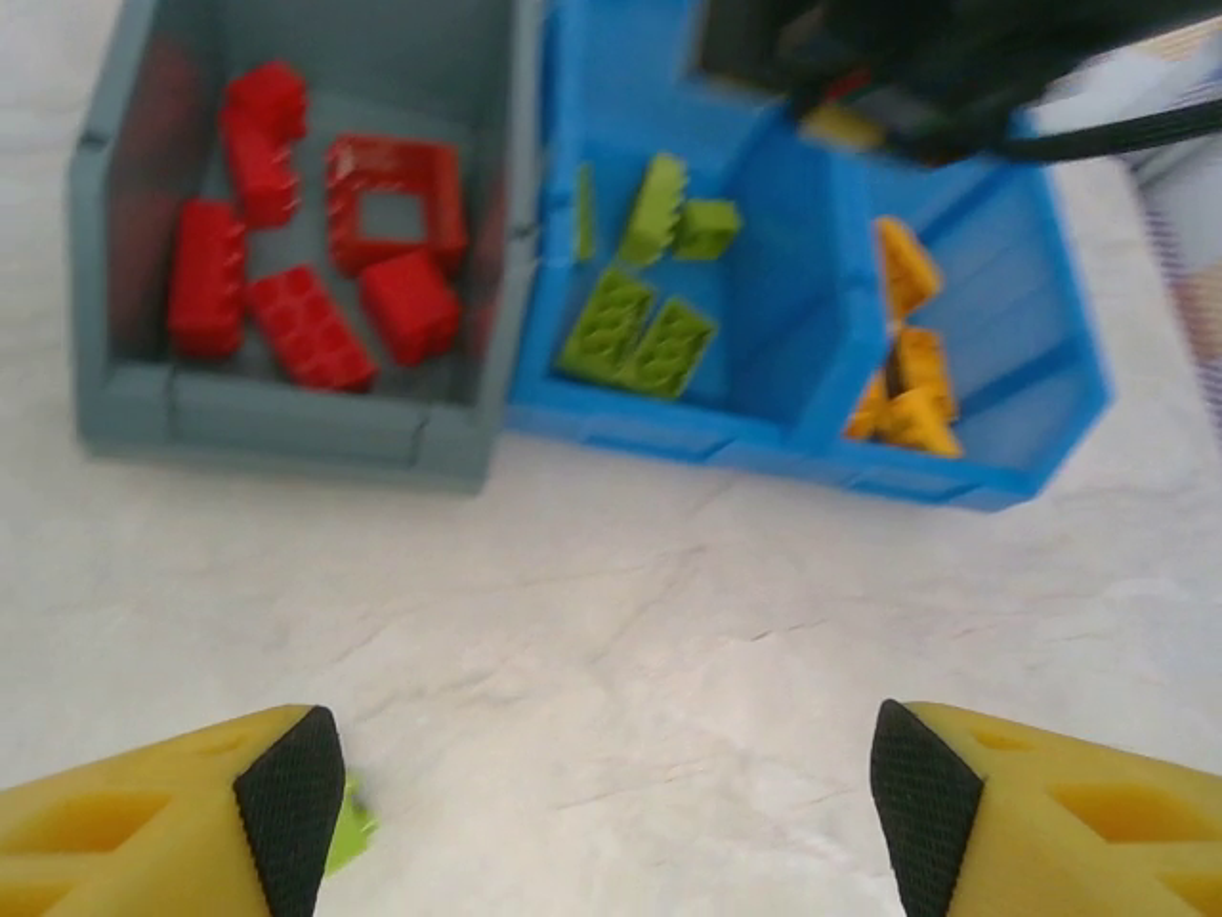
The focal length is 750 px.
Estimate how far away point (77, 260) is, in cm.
24.4
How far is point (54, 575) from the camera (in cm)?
29.1
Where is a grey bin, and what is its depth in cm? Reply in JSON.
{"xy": [396, 67], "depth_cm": 40.0}
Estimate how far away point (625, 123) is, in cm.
46.0
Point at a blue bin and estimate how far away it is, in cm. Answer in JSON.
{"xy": [795, 300], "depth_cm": 38.1}
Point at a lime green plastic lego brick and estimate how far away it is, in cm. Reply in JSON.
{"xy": [659, 199], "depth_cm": 42.9}
